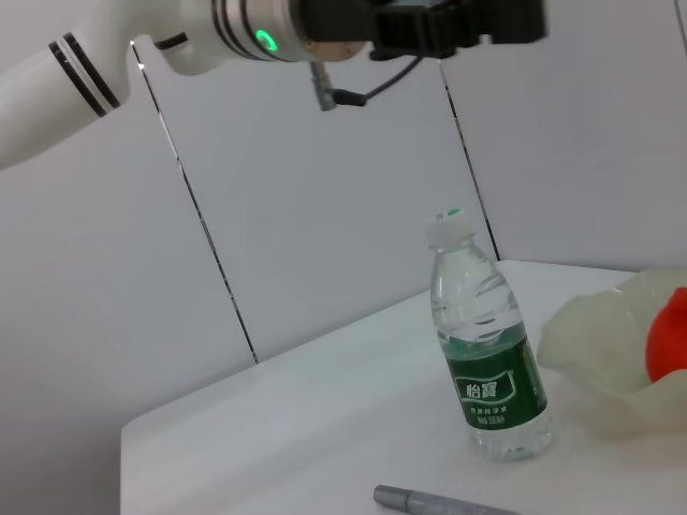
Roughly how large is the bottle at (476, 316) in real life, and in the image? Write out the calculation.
Real size ≈ 17.8 cm
Edge pixels: (443, 214), (522, 459)
Size in pixels = sqrt((522 - 443)^2 + (459 - 214)^2) = 257 px
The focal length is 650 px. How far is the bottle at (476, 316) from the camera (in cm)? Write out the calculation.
Distance from the camera = focal length * real size / size in pixels = 650 * 17.8 / 257 = 45.0 cm
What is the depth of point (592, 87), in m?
0.717
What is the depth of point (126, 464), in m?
0.696
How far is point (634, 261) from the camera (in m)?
0.757
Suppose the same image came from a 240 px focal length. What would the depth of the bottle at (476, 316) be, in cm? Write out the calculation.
Distance from the camera = focal length * real size / size in pixels = 240 * 17.8 / 257 = 16.6 cm
